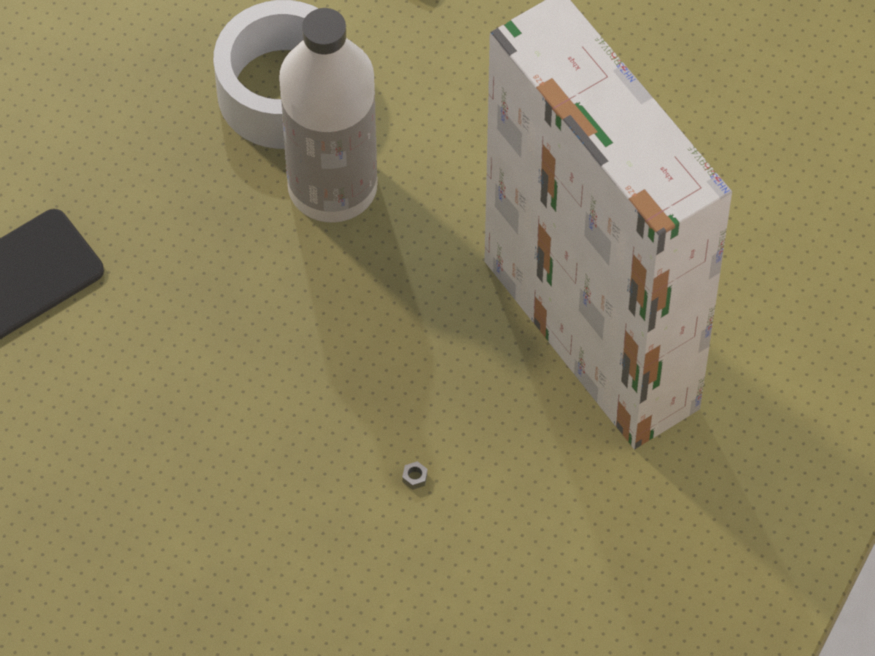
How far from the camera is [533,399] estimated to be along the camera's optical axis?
2.384 m

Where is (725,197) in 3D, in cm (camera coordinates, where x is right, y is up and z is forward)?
(18.2, 8.3, 211.9)

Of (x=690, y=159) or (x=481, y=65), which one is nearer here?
(x=690, y=159)

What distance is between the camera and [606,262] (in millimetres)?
2212

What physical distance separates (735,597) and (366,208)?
1.330 feet

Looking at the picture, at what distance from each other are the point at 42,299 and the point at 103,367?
0.229ft

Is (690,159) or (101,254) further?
(101,254)

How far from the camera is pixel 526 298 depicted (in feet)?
7.870

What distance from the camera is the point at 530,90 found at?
7.113 feet

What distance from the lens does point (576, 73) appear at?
2162 mm

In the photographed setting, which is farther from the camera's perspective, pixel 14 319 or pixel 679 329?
pixel 14 319

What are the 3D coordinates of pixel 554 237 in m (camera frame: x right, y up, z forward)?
(0.080, 0.061, 2.277)

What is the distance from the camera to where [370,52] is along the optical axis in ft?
8.292

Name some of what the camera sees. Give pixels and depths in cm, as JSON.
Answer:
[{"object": "box", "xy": [601, 219], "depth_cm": 217.7}]

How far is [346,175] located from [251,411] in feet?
0.601

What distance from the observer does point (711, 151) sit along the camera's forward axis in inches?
97.83

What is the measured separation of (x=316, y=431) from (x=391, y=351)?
0.083m

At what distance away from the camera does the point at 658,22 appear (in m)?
2.540
